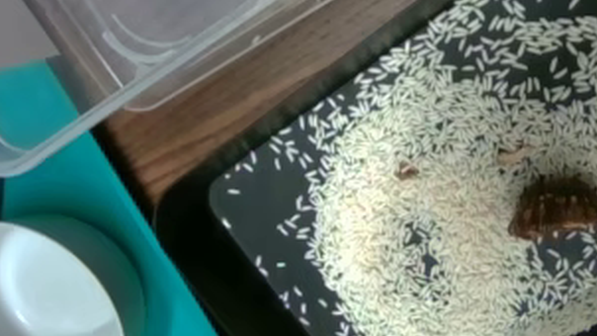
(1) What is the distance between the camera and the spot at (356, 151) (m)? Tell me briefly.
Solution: The camera is separated from the spot at (356, 151) by 0.312 metres.
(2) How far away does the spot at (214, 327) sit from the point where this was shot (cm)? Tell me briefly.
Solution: Along the camera's viewing axis, the spot at (214, 327) is 36.1 centimetres out.
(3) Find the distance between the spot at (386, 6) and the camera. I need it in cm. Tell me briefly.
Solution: The spot at (386, 6) sits 29.2 centimetres from the camera.
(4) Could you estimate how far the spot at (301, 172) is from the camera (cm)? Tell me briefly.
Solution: The distance from the camera to the spot at (301, 172) is 32.3 centimetres.
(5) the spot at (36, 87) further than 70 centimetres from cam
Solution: Nope.
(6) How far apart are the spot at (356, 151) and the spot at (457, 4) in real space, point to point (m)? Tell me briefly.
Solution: The estimated distance from the spot at (457, 4) to the spot at (356, 151) is 0.082 metres.
